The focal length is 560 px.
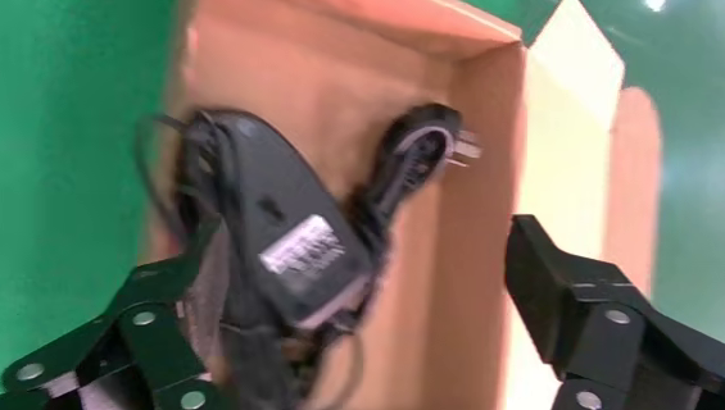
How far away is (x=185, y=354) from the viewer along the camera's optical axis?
0.317 ft

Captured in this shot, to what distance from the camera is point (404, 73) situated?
0.333m

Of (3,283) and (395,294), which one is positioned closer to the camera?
(3,283)

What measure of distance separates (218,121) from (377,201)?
0.316 feet

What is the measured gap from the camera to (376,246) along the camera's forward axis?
0.289 m

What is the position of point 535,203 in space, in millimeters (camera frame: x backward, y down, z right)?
(-336, -1, 102)

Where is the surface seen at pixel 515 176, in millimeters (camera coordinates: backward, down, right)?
(-316, -16, 84)

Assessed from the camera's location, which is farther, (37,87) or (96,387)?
(37,87)

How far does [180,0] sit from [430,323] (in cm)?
22.3

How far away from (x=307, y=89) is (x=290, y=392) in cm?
15.4

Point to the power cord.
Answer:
(416, 149)

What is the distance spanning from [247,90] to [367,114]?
7.2cm

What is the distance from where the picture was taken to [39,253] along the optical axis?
224 mm

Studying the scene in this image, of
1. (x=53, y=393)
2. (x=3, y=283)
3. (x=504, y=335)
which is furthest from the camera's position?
(x=504, y=335)

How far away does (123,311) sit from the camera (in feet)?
0.357

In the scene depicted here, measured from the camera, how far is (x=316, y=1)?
29.1cm

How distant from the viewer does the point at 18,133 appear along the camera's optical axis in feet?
0.729

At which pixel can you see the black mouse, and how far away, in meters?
(282, 240), 0.250 meters

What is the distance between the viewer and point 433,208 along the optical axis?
34.3 cm
